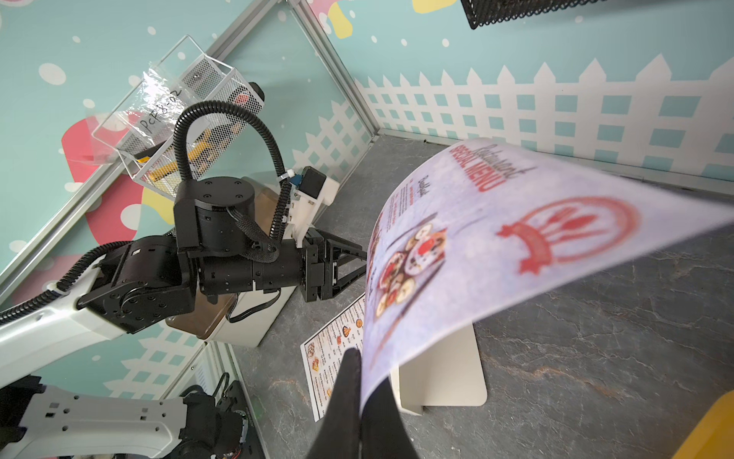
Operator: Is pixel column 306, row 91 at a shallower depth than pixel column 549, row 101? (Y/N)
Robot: N.
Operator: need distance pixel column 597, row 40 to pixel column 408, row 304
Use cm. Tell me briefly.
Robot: Just about 45.6 cm.
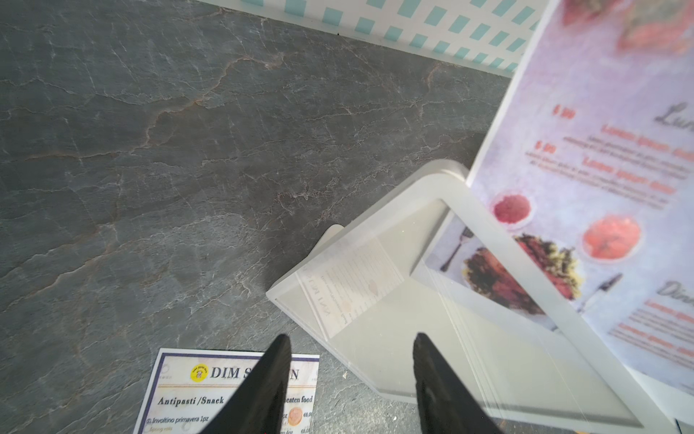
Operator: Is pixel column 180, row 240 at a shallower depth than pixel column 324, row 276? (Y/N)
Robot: N.
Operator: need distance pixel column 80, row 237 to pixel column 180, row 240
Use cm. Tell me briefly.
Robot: Just about 6.9 cm.
